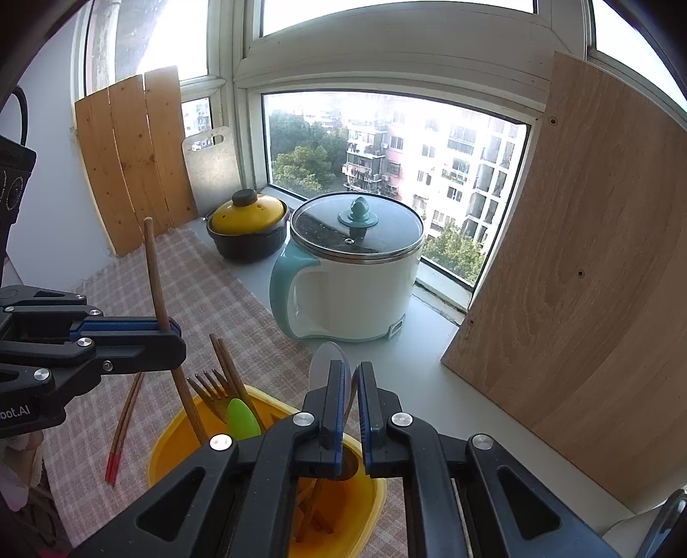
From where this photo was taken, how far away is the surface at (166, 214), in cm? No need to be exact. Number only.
56
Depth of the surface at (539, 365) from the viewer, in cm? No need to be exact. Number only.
24
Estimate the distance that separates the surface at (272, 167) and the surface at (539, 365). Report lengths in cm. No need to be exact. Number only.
77
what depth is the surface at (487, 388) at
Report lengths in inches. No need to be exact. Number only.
12
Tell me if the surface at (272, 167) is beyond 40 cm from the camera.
Yes.
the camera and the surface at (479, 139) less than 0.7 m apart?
Yes.
